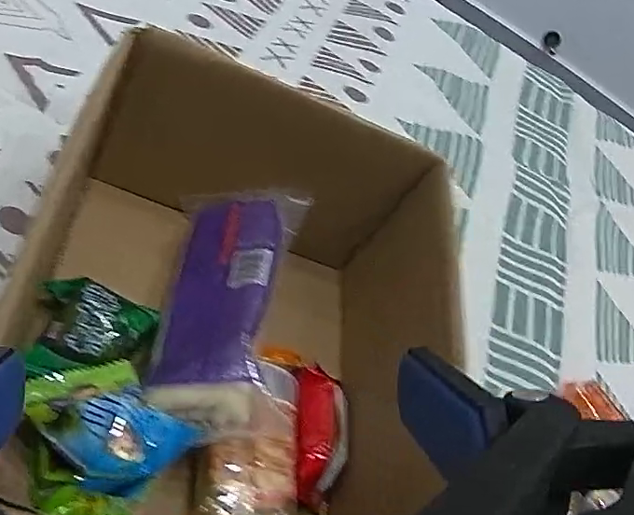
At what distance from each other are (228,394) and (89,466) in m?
0.058

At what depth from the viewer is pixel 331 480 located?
27.7cm

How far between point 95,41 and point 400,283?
0.808 feet

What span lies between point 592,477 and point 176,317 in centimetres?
20.0

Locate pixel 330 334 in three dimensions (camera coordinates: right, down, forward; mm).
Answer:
(7, 38, 340)

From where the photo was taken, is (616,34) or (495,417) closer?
(495,417)

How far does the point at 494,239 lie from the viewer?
1.513 ft

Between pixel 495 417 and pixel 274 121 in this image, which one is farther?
pixel 274 121

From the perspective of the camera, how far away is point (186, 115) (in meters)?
0.297

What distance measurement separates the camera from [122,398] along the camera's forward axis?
22.1 cm

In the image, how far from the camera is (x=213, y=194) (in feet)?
1.080

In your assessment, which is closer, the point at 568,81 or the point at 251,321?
the point at 251,321

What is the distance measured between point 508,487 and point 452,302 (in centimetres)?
18.4

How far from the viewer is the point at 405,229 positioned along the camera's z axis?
317 millimetres

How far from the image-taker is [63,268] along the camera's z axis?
29.0cm

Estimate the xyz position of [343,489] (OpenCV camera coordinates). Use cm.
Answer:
(1.3, 9.7, 28.0)

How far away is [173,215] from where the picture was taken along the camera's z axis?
336 mm

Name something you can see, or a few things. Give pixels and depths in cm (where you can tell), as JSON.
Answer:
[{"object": "clear-wrapped biscuit pack", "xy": [247, 465]}, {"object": "purple pack", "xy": [221, 286], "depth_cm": 27.7}, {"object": "blue packet", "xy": [117, 433], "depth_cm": 21.1}]
